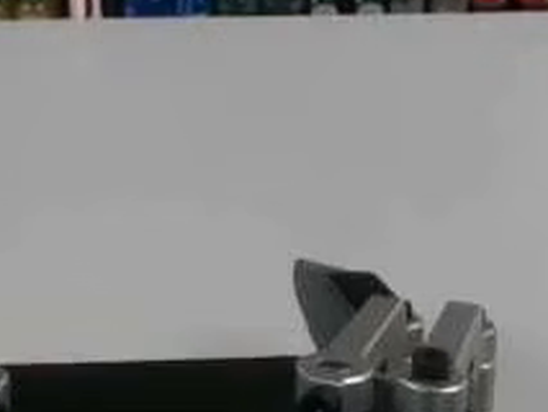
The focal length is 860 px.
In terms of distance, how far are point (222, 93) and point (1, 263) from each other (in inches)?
7.30

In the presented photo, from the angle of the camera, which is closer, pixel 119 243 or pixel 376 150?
pixel 119 243

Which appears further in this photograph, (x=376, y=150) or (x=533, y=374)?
(x=376, y=150)

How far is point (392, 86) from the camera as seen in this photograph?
50.8 cm

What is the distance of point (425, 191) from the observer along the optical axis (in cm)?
42.0

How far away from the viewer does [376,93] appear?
0.501 metres

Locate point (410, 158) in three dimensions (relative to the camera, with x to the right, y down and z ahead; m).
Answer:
(0.067, -0.025, 0.444)

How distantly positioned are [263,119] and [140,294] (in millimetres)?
157

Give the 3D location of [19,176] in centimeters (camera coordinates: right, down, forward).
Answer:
(-12.5, -1.4, 40.6)

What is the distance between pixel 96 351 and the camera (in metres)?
0.318

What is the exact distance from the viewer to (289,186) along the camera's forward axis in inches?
16.41

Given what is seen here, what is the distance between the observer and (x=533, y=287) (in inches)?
14.40

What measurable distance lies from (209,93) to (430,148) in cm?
12.7

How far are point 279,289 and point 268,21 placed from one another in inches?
10.71

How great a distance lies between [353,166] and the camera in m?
0.436

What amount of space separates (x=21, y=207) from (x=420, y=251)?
180 mm

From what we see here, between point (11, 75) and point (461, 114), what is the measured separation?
261 mm

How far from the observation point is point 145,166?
0.423 meters

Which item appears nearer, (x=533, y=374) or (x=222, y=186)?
(x=533, y=374)

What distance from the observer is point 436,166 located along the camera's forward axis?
44.1 cm

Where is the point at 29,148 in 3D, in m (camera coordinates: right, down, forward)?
(-0.127, -0.030, 0.429)
